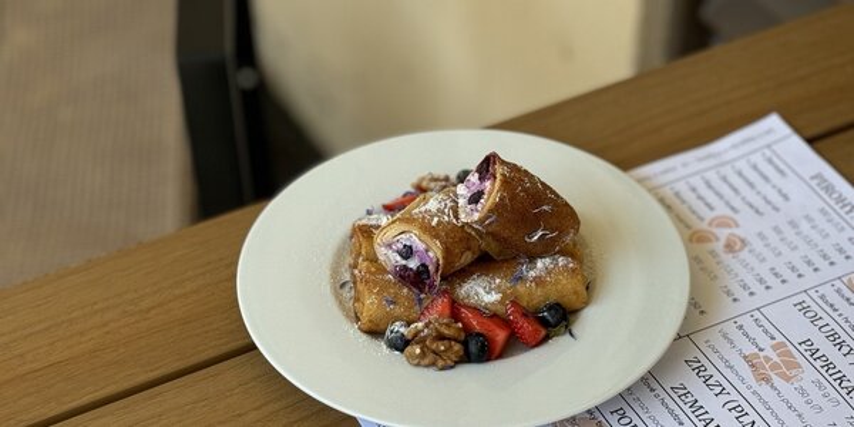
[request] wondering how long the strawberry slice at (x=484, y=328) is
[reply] About 3.8 cm
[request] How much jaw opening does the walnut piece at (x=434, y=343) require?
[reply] About 2.9 cm
